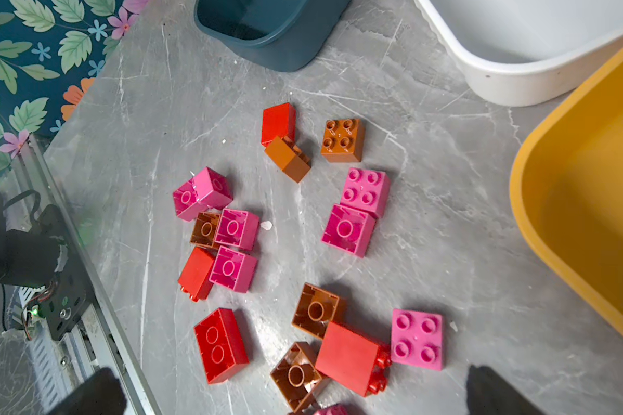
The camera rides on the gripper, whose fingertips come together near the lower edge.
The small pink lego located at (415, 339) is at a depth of 23.0 cm.
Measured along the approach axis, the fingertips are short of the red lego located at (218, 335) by 15.6 cm.
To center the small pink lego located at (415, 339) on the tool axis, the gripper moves 8.3 cm right and 9.8 cm down.
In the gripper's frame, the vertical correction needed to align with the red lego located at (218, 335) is 15.4 cm down.
